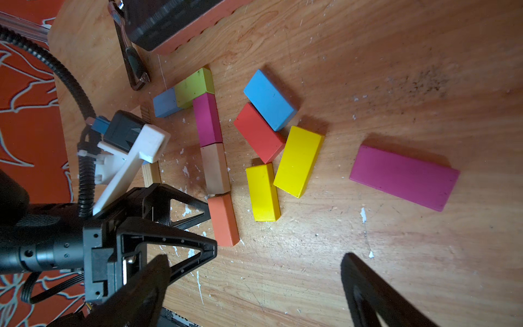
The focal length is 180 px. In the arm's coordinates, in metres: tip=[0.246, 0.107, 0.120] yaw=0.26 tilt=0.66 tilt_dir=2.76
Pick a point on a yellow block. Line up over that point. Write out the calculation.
Yellow block: pixel (304, 141)
Spot straight below the gripper: (314, 205)
Error right in the picture ≈ -0.007 m
Error up in the picture ≈ 0.060 m
Picture right, in the arm's axes = (cos(yaw), sin(yaw)) = (cos(0.26), sin(0.26)) = (0.966, 0.257)
Picture up, in the arm's axes = (-sin(yaw), cos(yaw)) = (-0.257, 0.966)
Move = error right × picture right + error up × picture up = -0.007 × (0.966, 0.257) + 0.060 × (-0.257, 0.966) = (-0.022, 0.056) m
Target = tip + move = (0.246, 0.107) + (-0.022, 0.056) = (0.224, 0.163) m
Distance to move = √((-0.022)² + 0.056²) = 0.060 m
Lined up before the move (within 0.02 m)? 0.060 ≥ 0.02, so no
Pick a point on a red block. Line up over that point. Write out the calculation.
Red block: pixel (265, 140)
Spot straight below the gripper: (314, 205)
Error right in the picture ≈ -0.048 m
Error up in the picture ≈ 0.061 m
Picture right, in the arm's axes = (cos(yaw), sin(yaw)) = (cos(0.26), sin(0.26)) = (0.966, 0.257)
Picture up, in the arm's axes = (-sin(yaw), cos(yaw)) = (-0.257, 0.966)
Move = error right × picture right + error up × picture up = -0.048 × (0.966, 0.257) + 0.061 × (-0.257, 0.966) = (-0.062, 0.047) m
Target = tip + move = (0.246, 0.107) + (-0.062, 0.047) = (0.184, 0.154) m
Distance to move = √((-0.062)² + 0.047²) = 0.078 m
Lined up before the move (within 0.02 m)? 0.078 ≥ 0.02, so no
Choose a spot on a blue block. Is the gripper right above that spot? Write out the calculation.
Blue block: pixel (276, 110)
Spot straight below the gripper: (314, 205)
Error right in the picture ≈ -0.036 m
Error up in the picture ≈ 0.089 m
Picture right, in the arm's axes = (cos(yaw), sin(yaw)) = (cos(0.26), sin(0.26)) = (0.966, 0.257)
Picture up, in the arm's axes = (-sin(yaw), cos(yaw)) = (-0.257, 0.966)
Move = error right × picture right + error up × picture up = -0.036 × (0.966, 0.257) + 0.089 × (-0.257, 0.966) = (-0.058, 0.077) m
Target = tip + move = (0.246, 0.107) + (-0.058, 0.077) = (0.188, 0.184) m
Distance to move = √((-0.058)² + 0.077²) = 0.096 m
Lined up (within 0.02 m)? 0.096 ≥ 0.02, so no
